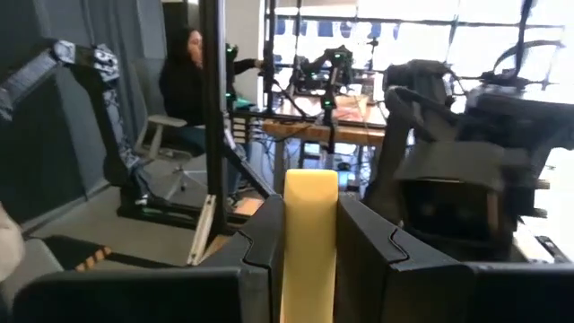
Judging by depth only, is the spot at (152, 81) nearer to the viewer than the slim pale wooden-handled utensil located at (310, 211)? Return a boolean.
false
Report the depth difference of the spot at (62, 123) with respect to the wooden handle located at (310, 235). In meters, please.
1.96 meters
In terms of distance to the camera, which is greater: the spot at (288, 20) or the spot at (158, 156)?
the spot at (288, 20)
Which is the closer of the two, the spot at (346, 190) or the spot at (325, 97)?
the spot at (325, 97)
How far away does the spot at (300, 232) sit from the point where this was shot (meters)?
0.10 meters
